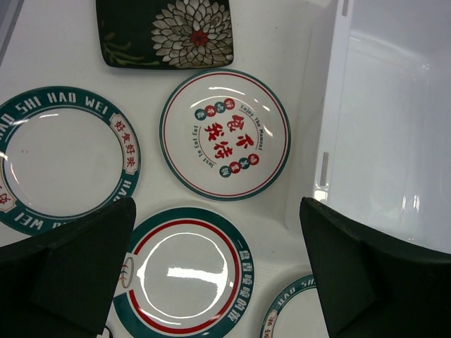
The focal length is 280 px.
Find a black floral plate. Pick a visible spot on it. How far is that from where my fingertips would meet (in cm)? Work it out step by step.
Where the fingertips would meet: at (216, 202), depth ≈ 14.9 cm
Black floral plate: at (156, 34), depth ≈ 40.8 cm
Forward = object depth − fingertip depth = 40.8 − 14.9 = 25.9 cm
Right of the fingertips ≈ -10.1 cm
Down from the fingertips ≈ -22.2 cm
Straight-line distance = √(forward² + right² + down²) = √(25.9² + (-10.1)² + (-22.2)²) = 35.6 cm
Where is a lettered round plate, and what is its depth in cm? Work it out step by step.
Pixel: (224, 126)
Edge pixels: (225, 70), (225, 200)
Size in the image = 200 − 70 = 130 px
Real size ≈ 19.8 cm
Distance = focal length × real size ÷ size in the image = 280 × 19.8 ÷ 130 = 42.6 cm
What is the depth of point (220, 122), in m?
0.42
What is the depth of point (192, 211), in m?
0.39
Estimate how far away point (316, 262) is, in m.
0.12
